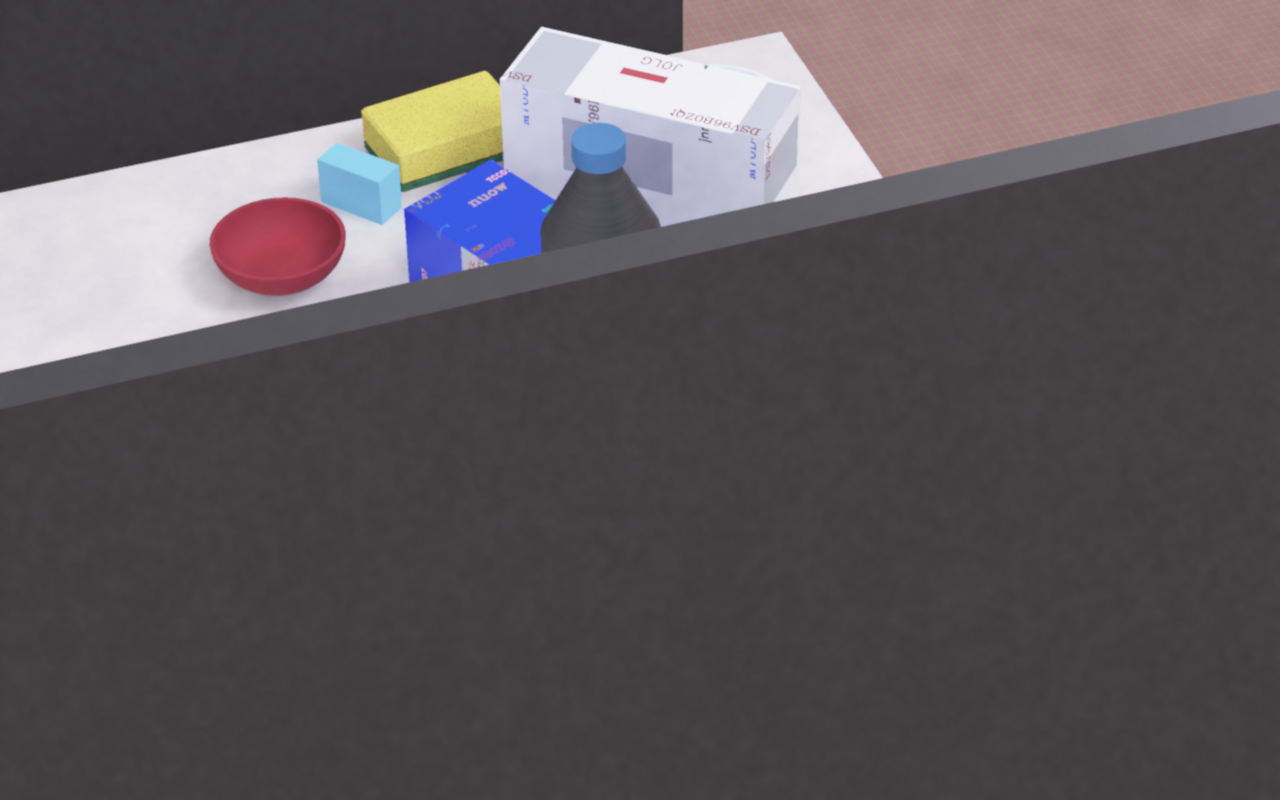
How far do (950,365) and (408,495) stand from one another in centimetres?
22.4

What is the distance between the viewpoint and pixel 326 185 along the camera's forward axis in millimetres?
1997

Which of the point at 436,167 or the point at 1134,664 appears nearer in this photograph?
the point at 1134,664

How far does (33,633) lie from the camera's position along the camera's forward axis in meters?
1.167

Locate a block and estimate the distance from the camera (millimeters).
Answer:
(359, 183), 1978 millimeters

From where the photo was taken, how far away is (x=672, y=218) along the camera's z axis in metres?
1.948

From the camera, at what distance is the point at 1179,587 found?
137.7cm

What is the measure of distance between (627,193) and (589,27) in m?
0.685

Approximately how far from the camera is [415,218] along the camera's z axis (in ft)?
6.149

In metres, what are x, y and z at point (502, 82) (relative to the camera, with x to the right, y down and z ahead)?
(-0.085, -0.197, 1.935)

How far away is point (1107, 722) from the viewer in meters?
1.419

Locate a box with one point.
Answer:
(666,121)

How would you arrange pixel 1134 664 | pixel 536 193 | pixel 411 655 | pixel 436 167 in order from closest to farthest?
pixel 411 655, pixel 1134 664, pixel 536 193, pixel 436 167

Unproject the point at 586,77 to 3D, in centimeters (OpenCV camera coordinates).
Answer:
(-3.3, -20.0, 193.3)

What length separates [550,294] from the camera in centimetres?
114.9

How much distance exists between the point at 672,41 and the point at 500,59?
0.140m

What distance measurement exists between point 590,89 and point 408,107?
0.536 ft

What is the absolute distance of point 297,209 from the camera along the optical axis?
1966mm

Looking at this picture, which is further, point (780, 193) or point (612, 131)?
point (780, 193)
